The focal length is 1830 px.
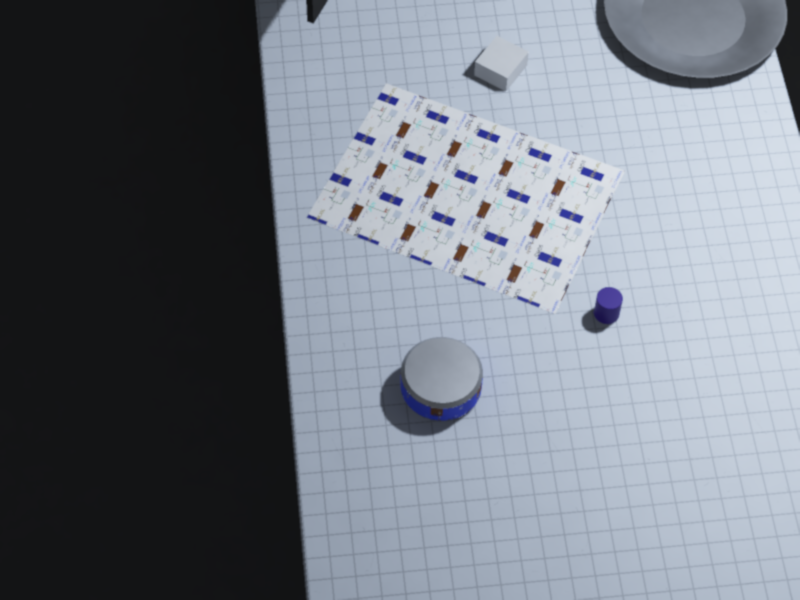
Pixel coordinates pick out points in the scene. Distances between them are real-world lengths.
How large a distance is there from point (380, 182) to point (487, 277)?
17.2 cm

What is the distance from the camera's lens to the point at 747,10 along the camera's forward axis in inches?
86.10

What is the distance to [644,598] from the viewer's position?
1787mm

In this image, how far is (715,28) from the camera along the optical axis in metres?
2.173

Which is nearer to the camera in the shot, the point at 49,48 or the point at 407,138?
the point at 407,138

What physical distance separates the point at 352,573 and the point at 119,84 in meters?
1.600

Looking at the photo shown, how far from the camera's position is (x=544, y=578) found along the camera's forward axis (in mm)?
1797

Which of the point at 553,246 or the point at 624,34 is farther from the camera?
the point at 624,34

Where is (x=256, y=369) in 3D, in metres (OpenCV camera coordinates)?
(-0.227, 0.110, 2.889)

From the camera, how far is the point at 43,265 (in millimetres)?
2989

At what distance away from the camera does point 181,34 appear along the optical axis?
3.255 m

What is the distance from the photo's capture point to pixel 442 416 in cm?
187.8

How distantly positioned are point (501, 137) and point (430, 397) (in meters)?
0.371

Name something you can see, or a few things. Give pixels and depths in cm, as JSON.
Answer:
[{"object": "block", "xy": [501, 63], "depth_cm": 211.4}, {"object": "can", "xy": [441, 378], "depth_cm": 187.7}]

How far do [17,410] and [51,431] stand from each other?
6.7 centimetres

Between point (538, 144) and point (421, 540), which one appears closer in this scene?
point (421, 540)

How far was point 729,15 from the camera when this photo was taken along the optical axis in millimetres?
2184

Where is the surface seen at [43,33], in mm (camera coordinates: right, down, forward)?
(-634, -474, 3253)
